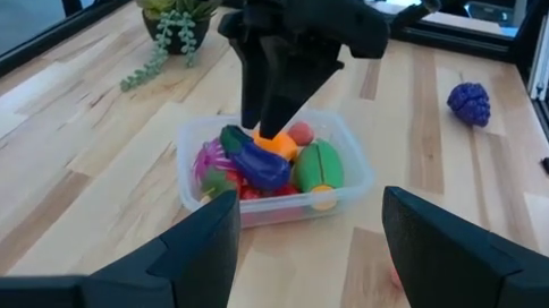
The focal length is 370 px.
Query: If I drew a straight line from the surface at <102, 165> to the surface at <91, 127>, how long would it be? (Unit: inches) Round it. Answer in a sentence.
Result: Measured in 3D, the distance from the surface at <102, 165> to the surface at <91, 127> is 3 in.
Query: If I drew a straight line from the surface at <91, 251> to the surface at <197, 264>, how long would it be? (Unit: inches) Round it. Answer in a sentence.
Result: Measured in 3D, the distance from the surface at <91, 251> to the surface at <197, 264> is 12 in.
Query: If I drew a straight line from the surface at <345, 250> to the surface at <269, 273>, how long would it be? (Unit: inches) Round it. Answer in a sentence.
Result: Measured in 3D, the distance from the surface at <345, 250> to the surface at <269, 273> is 3 in.
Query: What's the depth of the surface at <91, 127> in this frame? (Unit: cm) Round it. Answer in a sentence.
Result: The camera sees the surface at <91, 127> at a depth of 43 cm.
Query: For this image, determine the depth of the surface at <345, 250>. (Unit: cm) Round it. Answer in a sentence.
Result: The surface at <345, 250> lies at roughly 34 cm from the camera.
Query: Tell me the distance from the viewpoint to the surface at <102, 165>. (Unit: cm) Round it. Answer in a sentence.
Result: The z-distance from the camera to the surface at <102, 165> is 39 cm.
